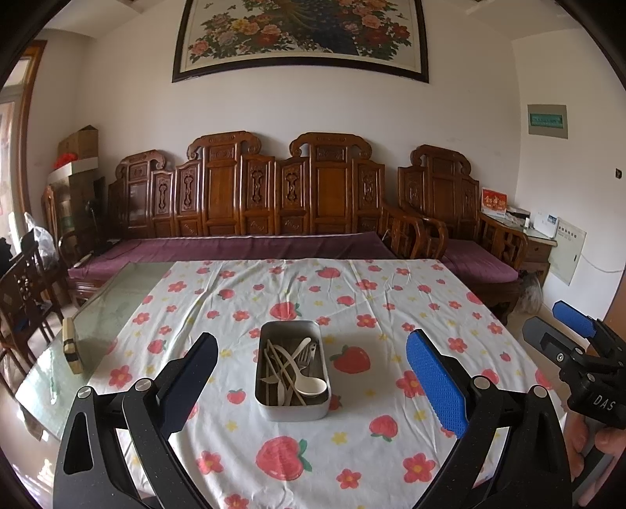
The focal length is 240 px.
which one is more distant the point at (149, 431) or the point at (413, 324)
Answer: The point at (413, 324).
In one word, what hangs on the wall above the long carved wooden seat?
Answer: Painting
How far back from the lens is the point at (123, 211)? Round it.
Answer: 140 cm.
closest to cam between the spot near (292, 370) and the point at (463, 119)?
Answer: The spot near (292, 370).
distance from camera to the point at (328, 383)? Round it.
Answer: 36 cm.
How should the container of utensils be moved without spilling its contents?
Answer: It should be gripped firmly by its sides and kept level while it is lifted.
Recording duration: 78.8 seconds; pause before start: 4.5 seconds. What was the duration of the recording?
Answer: 78.8 seconds
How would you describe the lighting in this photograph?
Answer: The room is evenly and brightly lit, with daylight apparently entering from the left.
